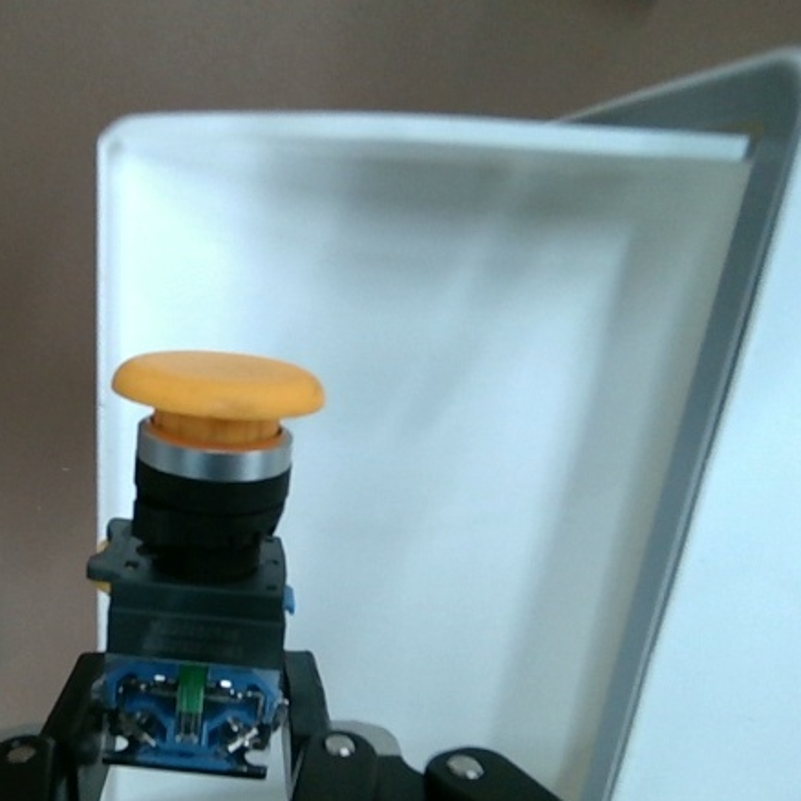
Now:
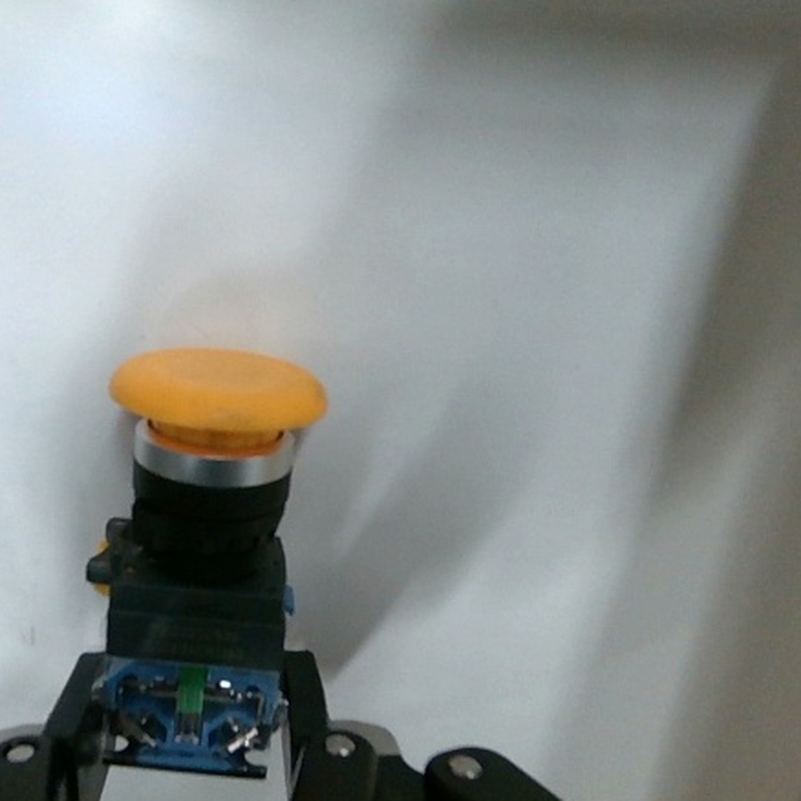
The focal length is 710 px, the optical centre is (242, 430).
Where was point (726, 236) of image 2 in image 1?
[605, 330]
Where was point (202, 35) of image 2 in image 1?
[276, 224]
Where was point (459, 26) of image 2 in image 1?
[431, 213]
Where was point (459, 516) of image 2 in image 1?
[441, 506]
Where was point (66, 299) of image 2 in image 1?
hidden
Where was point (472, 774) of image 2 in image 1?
on the gripper
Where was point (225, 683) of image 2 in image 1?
moved
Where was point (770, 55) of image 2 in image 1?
[624, 224]
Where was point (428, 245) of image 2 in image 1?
[416, 340]
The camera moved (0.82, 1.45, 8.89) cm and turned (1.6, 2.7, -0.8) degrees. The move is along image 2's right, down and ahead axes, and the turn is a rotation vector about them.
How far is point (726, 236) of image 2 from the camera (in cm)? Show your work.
Same point in image 1: (605, 330)
Lens distortion: small
Without the rotation = (605, 330) rotated by (-1.6, -2.7, 0.8) degrees = (564, 357)
Disparity in x = 564 - 726 = -162 px
Pixels from centre = 564 - 242 = 322 px
Depth = (focal length * move right - pixels from centre * move ahead) / disparity = (710 * 0.82 - 322 * 8.89) / (-162) = (582.2 - 2862.58) / (-162) = -2280.38 / (-162) = 14.1 cm
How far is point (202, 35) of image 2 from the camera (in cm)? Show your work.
Same point in image 1: (276, 224)
Lens distortion: small
Without the rotation = (276, 224) rotated by (-1.6, -2.7, 0.8) degrees = (245, 246)
Disparity in y = 246 - 35 = 211 px
Pixels from centre = 246 - 430 = -184 px
Depth = (focal length * move down - pixels from centre * move ahead) / disparity = (710 * 1.45 - (-184) * 8.89) / 211 = (1029.5 - (-1635.76)) / 211 = 2665.26 / 211 = 12.6 cm
